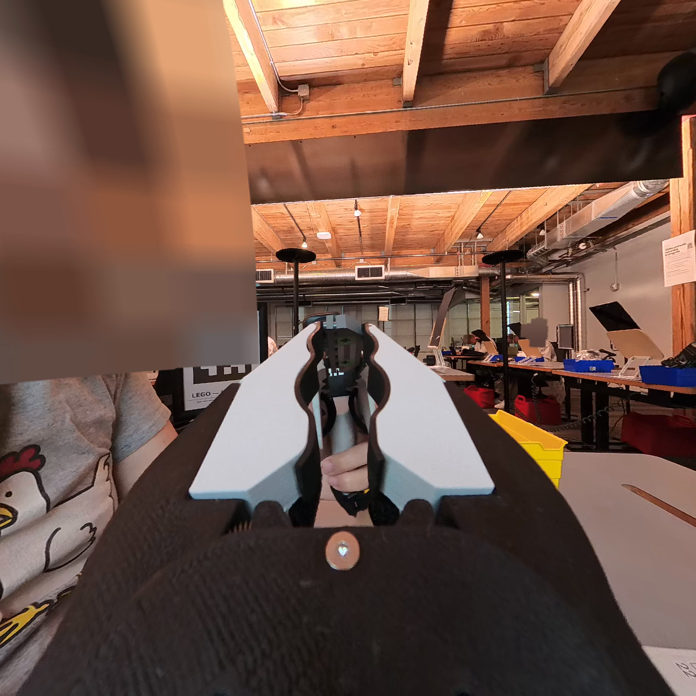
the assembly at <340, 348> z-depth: 15.6cm
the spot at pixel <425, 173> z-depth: 270.5cm
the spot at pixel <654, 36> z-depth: 238.2cm
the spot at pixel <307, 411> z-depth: 8.5cm
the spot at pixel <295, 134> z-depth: 281.2cm
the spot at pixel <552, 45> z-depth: 244.2cm
